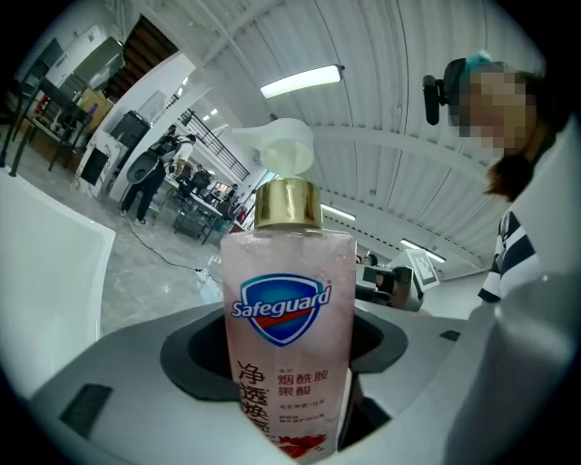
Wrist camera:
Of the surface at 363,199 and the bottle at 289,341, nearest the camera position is the bottle at 289,341.
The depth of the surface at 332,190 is 3.44 m.
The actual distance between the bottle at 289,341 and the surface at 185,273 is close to 1.89 m.
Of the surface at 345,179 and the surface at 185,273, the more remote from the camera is the surface at 345,179.
